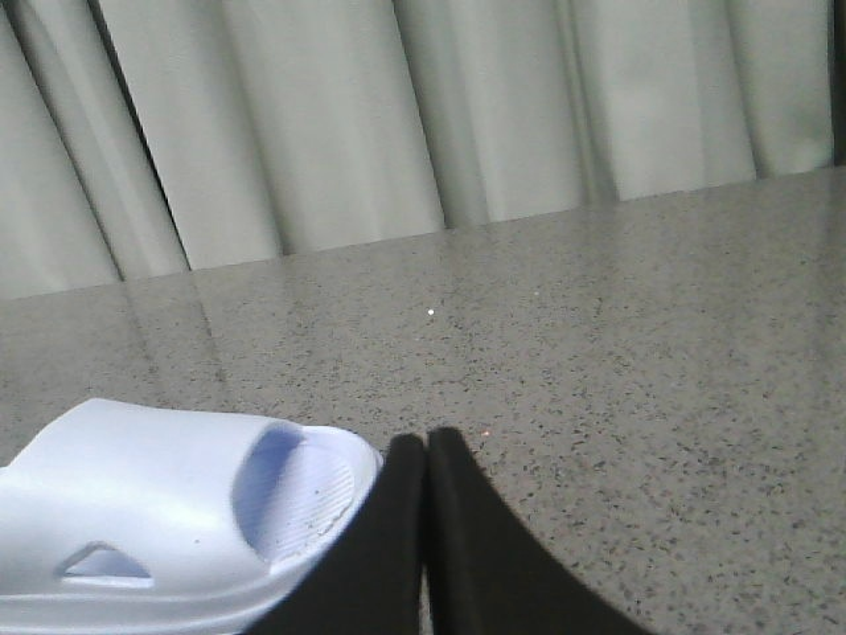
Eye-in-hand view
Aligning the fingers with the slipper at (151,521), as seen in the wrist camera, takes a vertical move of 2.8 inches down.
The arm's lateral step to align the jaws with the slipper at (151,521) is 3.5 inches left.
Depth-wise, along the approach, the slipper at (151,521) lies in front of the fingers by 3.0 inches.
